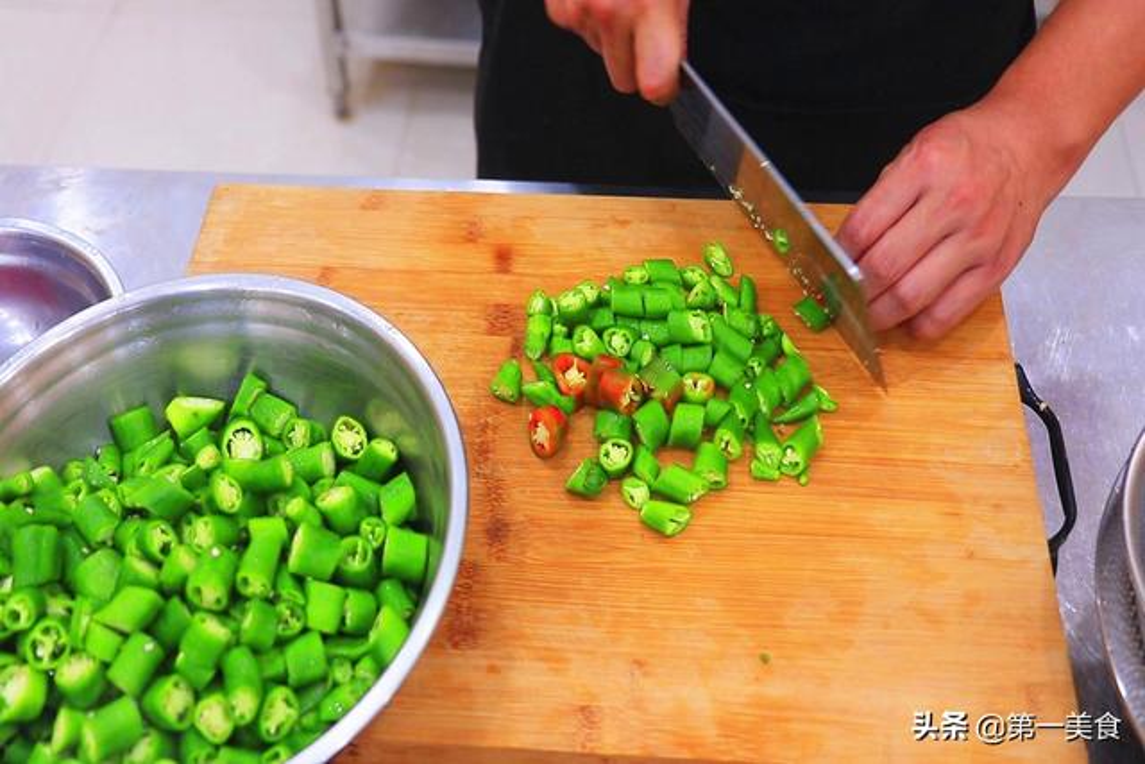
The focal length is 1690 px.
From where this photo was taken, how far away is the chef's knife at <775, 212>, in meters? ~1.014 meters.
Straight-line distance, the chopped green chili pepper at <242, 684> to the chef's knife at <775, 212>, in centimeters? ~41.8 centimeters.
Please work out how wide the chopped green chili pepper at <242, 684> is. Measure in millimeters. ~19 millimeters.
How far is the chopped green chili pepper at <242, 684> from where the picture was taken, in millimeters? ~845 millimeters.
